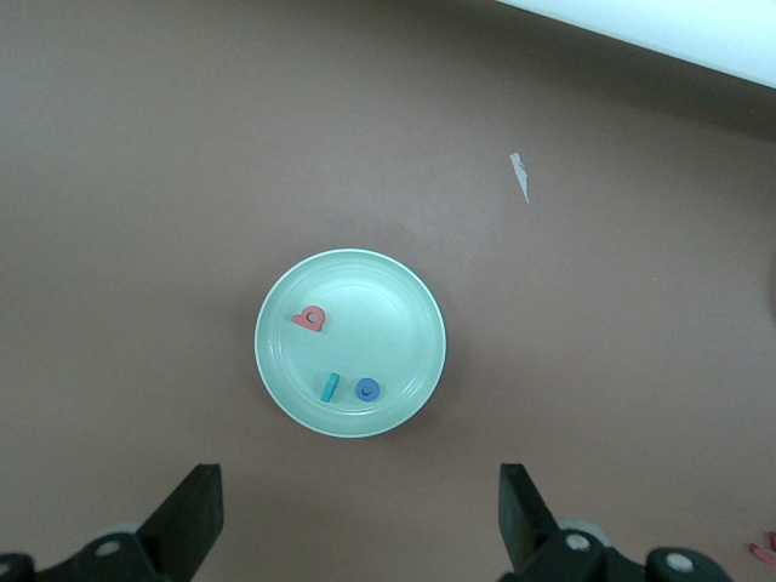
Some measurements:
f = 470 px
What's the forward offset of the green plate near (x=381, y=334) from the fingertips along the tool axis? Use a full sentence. The forward offset of the green plate near (x=381, y=334) from the gripper's fingertips along the approach axis is 0.34 metres.
